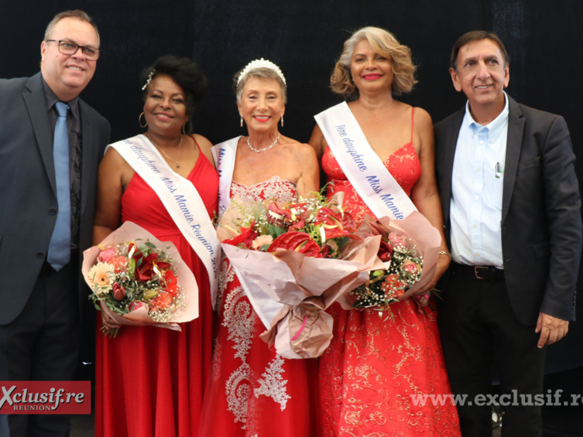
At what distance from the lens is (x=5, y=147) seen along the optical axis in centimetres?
201

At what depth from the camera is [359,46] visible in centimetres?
235

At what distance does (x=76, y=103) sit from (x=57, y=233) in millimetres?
503

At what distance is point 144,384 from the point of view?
84.3 inches

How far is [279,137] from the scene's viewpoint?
2.43m

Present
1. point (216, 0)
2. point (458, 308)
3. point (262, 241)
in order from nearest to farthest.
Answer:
point (262, 241)
point (458, 308)
point (216, 0)

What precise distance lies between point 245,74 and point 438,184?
0.86 m

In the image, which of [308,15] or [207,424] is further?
[308,15]

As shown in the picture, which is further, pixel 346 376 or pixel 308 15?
pixel 308 15

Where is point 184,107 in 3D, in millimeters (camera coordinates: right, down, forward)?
(-423, -442, 2389)

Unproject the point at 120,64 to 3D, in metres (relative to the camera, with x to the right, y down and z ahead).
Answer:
(-0.81, -0.73, 2.85)

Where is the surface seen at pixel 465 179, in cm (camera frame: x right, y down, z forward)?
(62, -14, 217)

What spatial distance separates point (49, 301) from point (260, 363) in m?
0.77

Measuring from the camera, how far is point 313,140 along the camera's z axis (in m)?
2.49

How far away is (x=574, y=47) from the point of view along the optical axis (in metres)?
3.05

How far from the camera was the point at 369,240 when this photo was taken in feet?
6.02

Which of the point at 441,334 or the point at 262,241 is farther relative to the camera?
the point at 441,334

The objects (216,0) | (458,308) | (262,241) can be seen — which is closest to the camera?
(262,241)

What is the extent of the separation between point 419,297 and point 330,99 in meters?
1.27

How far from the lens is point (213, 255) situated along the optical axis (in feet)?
7.57

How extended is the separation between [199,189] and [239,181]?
161mm

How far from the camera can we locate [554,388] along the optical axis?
3053mm

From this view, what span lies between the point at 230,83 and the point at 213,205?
85 cm
